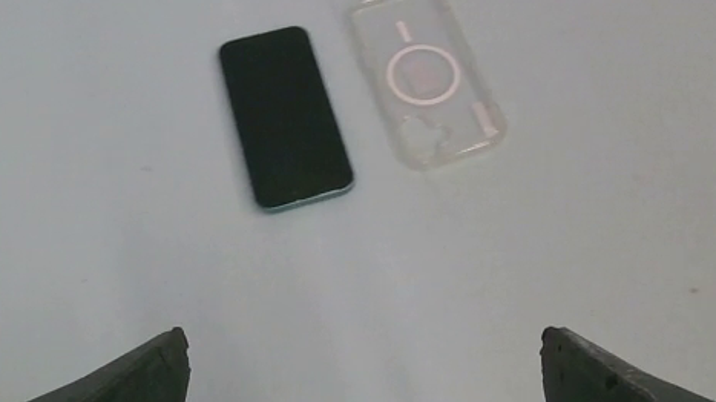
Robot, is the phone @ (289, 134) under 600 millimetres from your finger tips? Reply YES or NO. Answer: YES
